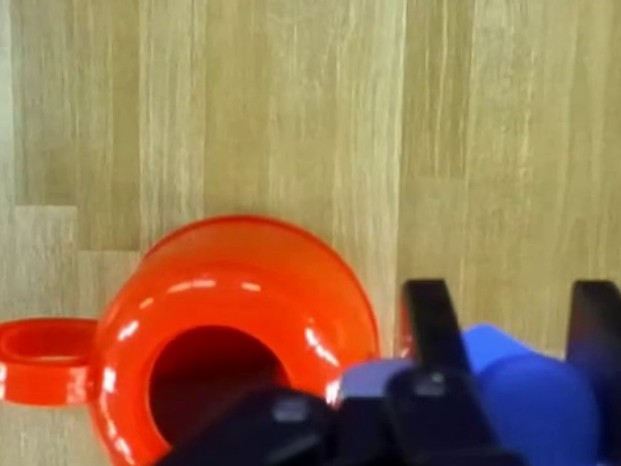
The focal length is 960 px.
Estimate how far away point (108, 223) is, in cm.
41.4
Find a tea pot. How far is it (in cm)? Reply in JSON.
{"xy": [259, 271], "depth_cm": 33.7}
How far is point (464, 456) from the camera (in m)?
0.103
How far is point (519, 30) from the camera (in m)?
0.392
